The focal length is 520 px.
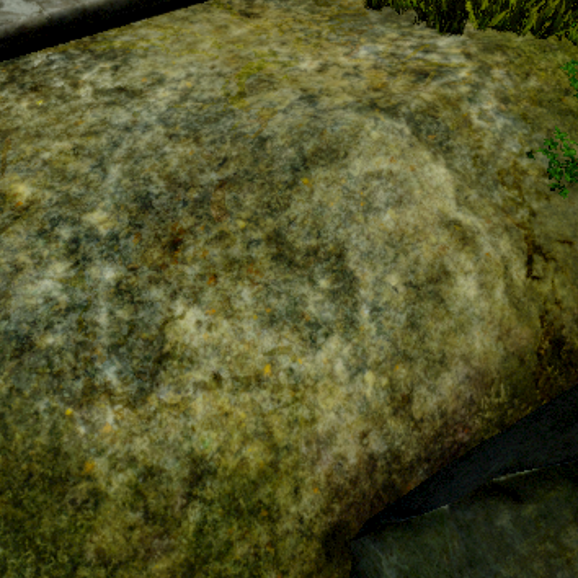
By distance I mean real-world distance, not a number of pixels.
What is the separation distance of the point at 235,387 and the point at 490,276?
1764mm

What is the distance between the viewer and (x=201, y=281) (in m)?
3.36

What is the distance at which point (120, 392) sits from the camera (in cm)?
321

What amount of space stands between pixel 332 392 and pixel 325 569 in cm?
121

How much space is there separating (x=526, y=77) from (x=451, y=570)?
363 cm

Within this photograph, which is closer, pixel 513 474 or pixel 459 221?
pixel 513 474

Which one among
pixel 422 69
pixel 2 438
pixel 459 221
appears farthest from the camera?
pixel 422 69

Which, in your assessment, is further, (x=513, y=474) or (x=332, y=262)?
(x=332, y=262)

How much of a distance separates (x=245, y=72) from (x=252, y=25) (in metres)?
1.04

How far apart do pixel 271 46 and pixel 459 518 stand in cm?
403

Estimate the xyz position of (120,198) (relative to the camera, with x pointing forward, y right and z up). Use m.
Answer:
(3.66, -1.12, 0.62)

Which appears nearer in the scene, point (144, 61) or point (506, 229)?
point (506, 229)

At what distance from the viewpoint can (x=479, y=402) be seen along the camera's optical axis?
3263mm

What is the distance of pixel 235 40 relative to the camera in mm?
4835

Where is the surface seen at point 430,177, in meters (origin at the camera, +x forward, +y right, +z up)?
(3.47, 0.97, 0.76)

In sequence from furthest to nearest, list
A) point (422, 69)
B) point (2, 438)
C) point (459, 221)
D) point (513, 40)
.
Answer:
point (513, 40), point (422, 69), point (459, 221), point (2, 438)

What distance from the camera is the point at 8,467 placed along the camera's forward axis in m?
3.04

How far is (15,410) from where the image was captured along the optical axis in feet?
10.1

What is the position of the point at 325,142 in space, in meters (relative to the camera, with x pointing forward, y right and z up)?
(3.59, 0.27, 1.01)

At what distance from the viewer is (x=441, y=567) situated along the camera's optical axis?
106 inches

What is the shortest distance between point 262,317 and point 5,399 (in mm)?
1491

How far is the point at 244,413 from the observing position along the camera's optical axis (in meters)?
3.24

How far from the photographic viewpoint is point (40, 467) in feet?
10.1
